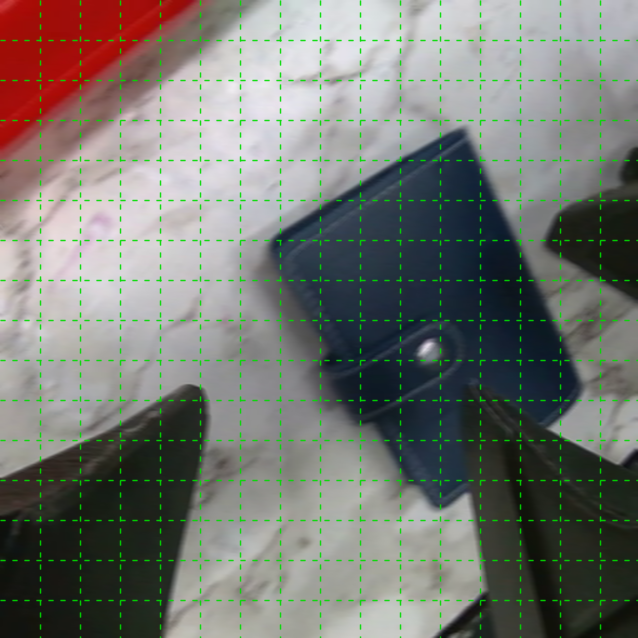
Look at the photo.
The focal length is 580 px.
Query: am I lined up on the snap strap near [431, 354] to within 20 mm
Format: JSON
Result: {"result": false}
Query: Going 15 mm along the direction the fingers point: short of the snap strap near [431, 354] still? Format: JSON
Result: {"result": true}
